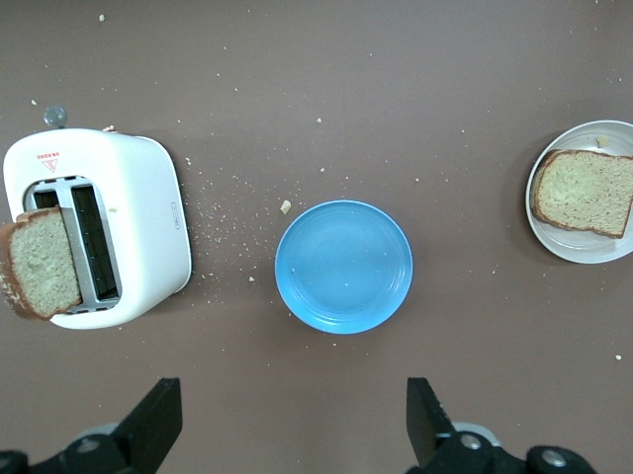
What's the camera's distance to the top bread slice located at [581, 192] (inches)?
Around 20.7in.

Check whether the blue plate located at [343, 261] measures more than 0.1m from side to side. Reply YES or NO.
YES.

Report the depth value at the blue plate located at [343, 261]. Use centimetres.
Around 56.6cm.

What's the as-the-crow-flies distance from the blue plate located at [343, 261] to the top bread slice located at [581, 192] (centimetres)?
Around 34.4cm.

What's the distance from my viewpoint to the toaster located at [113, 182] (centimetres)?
Around 40.1cm.

